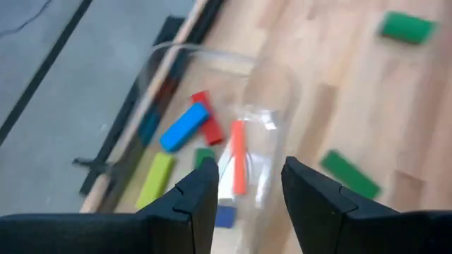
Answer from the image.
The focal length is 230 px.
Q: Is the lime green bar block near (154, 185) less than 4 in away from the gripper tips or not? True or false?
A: false
